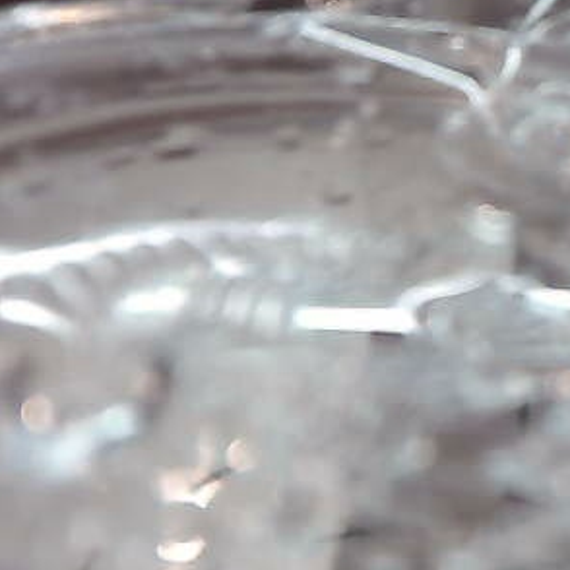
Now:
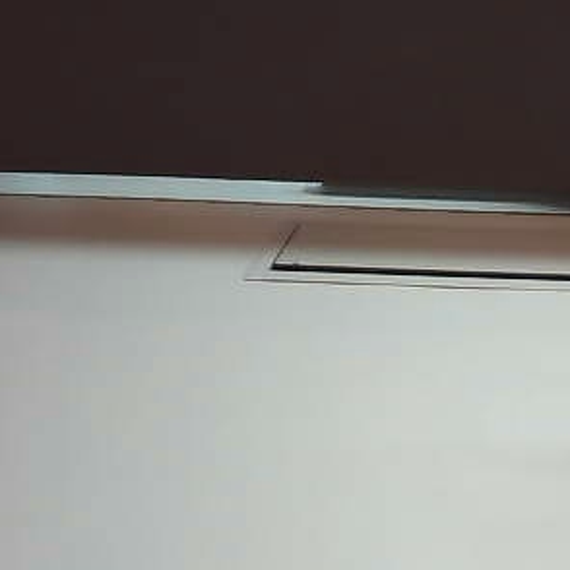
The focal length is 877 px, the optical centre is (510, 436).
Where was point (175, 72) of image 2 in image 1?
out of view
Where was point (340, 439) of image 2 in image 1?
out of view
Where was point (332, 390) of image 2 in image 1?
out of view
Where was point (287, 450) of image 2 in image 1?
out of view
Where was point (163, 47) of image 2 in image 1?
out of view
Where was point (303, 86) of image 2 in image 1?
out of view
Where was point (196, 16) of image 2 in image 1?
out of view
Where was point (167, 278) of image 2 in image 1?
out of view
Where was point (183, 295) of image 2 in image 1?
out of view
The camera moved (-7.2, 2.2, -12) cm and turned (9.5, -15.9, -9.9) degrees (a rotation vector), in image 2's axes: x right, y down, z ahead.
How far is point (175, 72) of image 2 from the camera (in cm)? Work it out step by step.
In image 1: out of view, so can't triangulate
Depth by eye ≈ 65.6 cm
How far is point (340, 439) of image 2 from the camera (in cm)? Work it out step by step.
In image 1: out of view, so can't triangulate
Depth by eye ≈ 42.9 cm
